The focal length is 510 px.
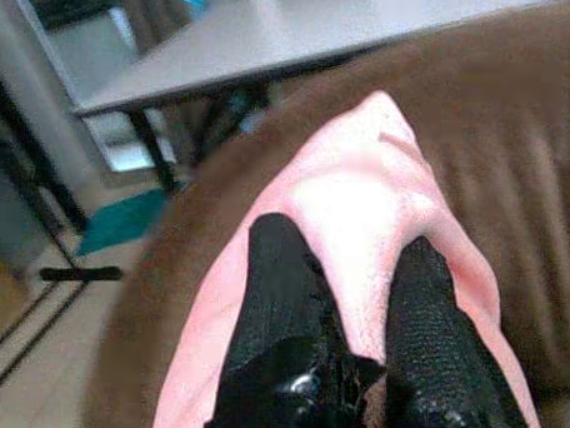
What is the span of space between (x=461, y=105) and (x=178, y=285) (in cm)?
31.1

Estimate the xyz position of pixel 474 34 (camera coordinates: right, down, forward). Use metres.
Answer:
(0.192, -0.182, 0.500)

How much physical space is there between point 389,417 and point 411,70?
19.01 inches

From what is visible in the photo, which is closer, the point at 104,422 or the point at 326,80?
the point at 104,422

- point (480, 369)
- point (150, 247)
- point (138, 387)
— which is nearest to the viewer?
point (480, 369)

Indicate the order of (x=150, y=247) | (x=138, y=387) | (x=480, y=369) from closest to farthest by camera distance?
(x=480, y=369) < (x=138, y=387) < (x=150, y=247)

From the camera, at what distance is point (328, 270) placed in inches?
2.78

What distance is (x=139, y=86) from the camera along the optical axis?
0.781 meters

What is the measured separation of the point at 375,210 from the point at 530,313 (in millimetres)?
479

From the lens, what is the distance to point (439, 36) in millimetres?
518

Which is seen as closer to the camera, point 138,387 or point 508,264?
point 138,387

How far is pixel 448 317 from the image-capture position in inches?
2.56

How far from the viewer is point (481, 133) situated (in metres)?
0.471

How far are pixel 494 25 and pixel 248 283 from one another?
0.521 meters

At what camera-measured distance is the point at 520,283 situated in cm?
48.0

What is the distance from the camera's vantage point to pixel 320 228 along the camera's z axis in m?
0.076

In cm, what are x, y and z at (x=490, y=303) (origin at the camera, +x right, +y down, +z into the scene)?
(5.0, 2.2, 12.3)

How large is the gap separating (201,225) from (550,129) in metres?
0.334

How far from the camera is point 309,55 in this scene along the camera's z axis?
0.632 metres

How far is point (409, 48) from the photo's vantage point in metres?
0.522

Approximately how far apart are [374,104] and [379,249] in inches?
3.70

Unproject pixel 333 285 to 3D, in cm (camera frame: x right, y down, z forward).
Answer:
(0.7, 1.0, 6.9)

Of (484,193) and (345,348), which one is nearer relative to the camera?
(345,348)
